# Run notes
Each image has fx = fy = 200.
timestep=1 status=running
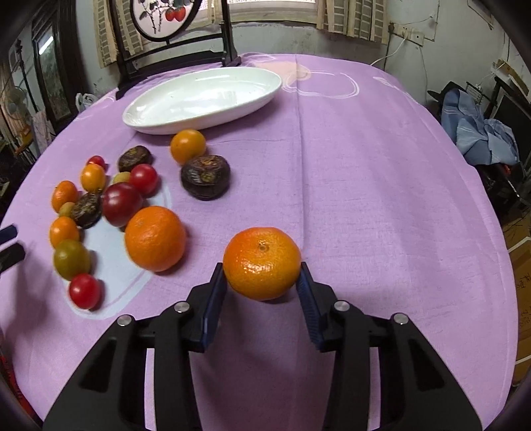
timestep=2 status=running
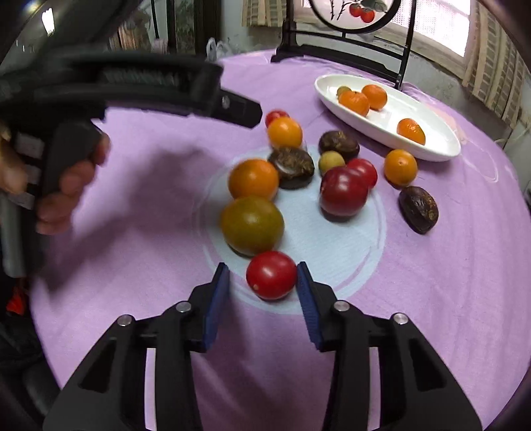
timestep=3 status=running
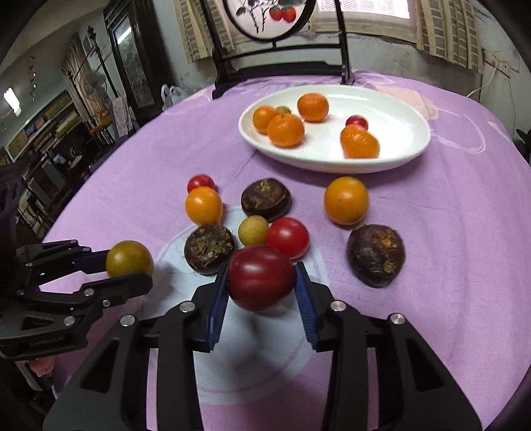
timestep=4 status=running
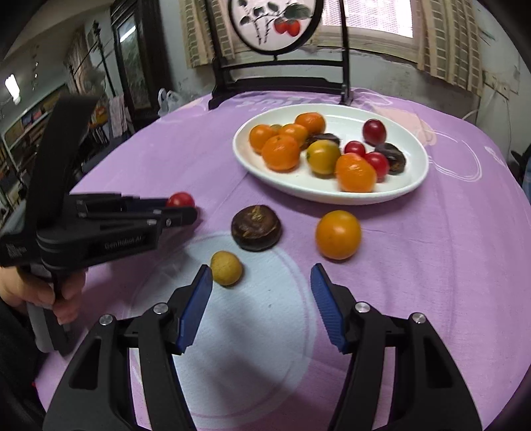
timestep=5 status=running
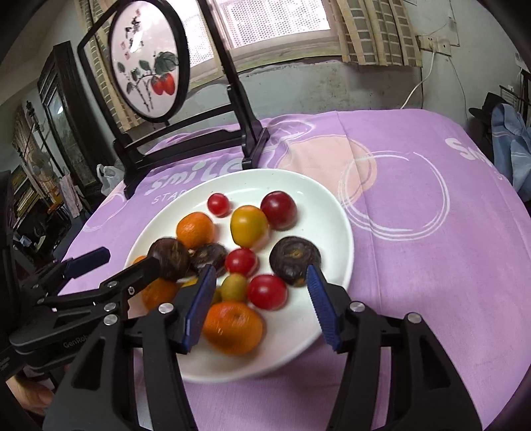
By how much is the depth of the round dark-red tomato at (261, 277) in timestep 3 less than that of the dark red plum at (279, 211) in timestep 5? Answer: 10 centimeters
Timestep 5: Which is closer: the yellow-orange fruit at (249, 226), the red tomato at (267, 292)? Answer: The red tomato
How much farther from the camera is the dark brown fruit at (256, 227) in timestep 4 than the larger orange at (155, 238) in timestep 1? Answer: 5 centimeters
